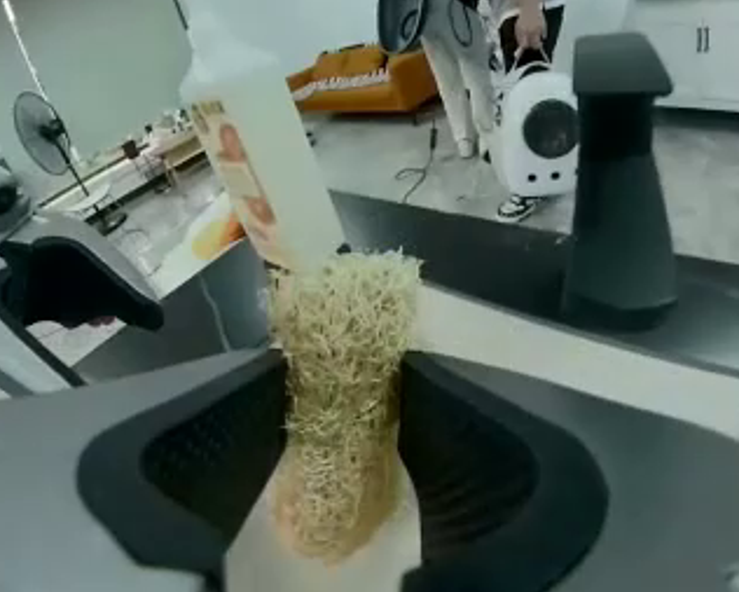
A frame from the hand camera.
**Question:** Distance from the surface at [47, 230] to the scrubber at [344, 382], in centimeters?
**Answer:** 19.4 cm

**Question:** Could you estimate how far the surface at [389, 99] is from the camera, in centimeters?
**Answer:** 252.2 cm

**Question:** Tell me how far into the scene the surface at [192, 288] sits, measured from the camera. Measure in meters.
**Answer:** 0.407 m

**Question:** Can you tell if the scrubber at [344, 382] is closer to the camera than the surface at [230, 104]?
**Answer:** yep

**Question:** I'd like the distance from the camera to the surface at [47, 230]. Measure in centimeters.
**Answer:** 16.0 cm

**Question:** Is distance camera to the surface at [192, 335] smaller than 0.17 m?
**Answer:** nope

